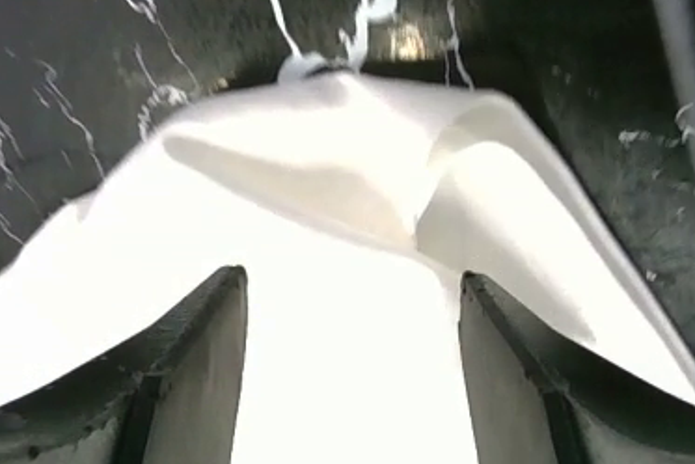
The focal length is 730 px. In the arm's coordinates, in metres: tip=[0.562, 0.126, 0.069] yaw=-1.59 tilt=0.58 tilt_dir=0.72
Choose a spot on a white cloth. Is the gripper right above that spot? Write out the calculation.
White cloth: pixel (431, 176)
Going straight down, the gripper lands at: (421, 197)
Offset right in the image ≈ 0.002 m
Offset up in the image ≈ 0.006 m
Image right, in the arm's axes = (cos(yaw), sin(yaw)) = (cos(-1.59), sin(-1.59)) = (-0.019, -1.000)
Image up, in the arm's axes = (-sin(yaw), cos(yaw)) = (1.000, -0.019)
Move = offset right × image right + offset up × image up = 0.002 × (-0.019, -1.000) + 0.006 × (1.000, -0.019) = (0.006, -0.002) m
Goal = tip + move = (0.562, 0.126) + (0.006, -0.002) = (0.568, 0.124) m
Length of the move = √(0.006² + (-0.002)²) = 0.006 m
Lined up (within 0.02 m)? 0.006 < 0.02, so yes
